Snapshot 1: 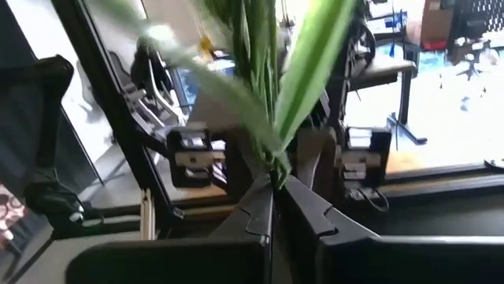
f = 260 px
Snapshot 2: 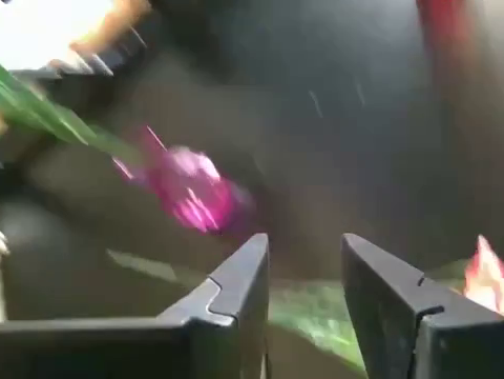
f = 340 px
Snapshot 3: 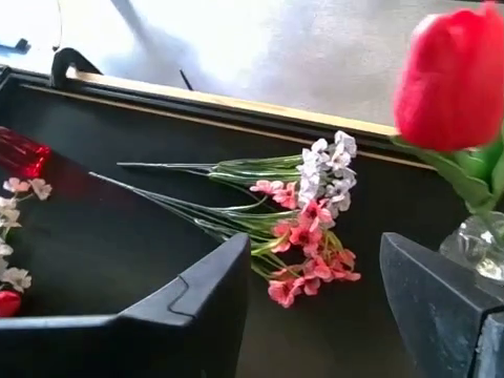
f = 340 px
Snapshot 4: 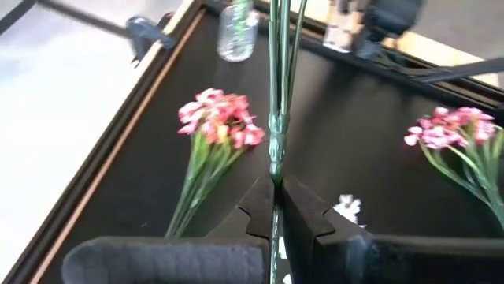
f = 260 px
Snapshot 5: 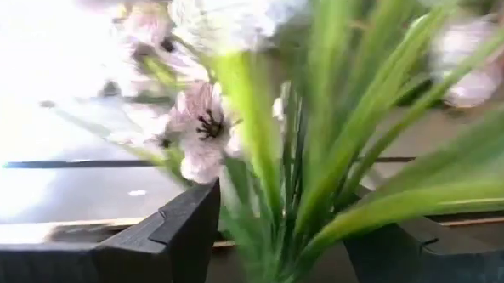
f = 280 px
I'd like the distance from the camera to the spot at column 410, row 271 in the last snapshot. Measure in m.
0.06
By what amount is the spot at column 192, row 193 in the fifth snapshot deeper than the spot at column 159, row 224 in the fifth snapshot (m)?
0.02
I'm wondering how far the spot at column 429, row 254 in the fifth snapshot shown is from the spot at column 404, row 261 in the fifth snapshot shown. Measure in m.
0.01
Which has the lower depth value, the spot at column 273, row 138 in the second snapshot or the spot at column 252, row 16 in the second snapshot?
spot at column 273, row 138 in the second snapshot
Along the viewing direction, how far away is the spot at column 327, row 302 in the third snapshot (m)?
0.37
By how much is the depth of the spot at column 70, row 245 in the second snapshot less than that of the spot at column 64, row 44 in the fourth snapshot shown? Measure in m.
1.05
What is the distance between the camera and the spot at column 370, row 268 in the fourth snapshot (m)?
0.04
